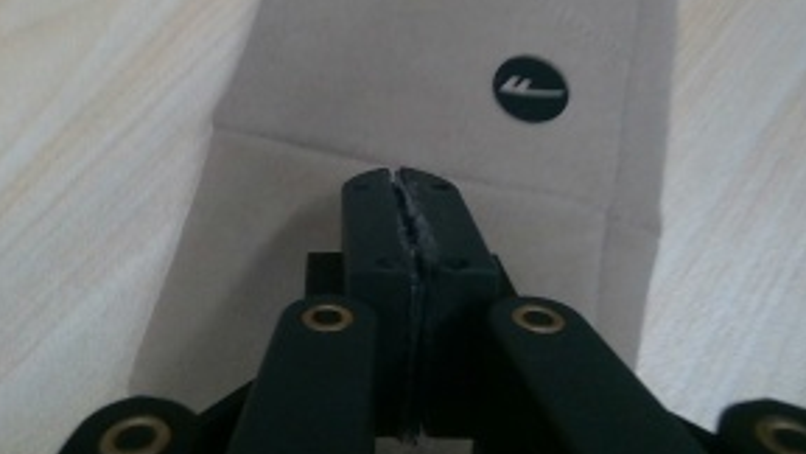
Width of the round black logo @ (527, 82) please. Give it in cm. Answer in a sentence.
I'd put it at 1.5 centimetres.
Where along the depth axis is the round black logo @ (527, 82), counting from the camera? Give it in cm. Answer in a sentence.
The camera is 12.3 centimetres from the round black logo @ (527, 82).
